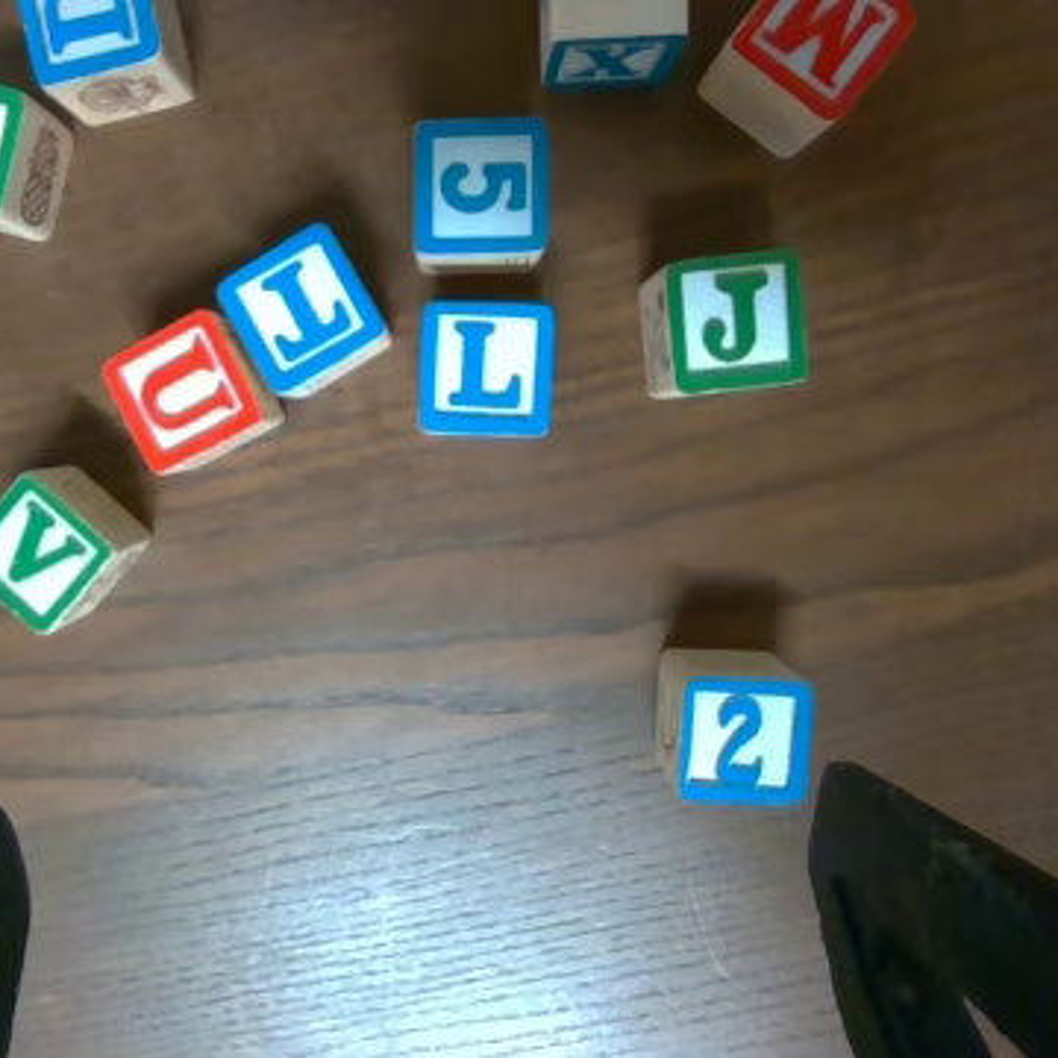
[INFO] the red-printed block at (201, 409)_width: 1.3 inches
[INFO] the red-printed block at (201, 409) camera range: 8.8 inches
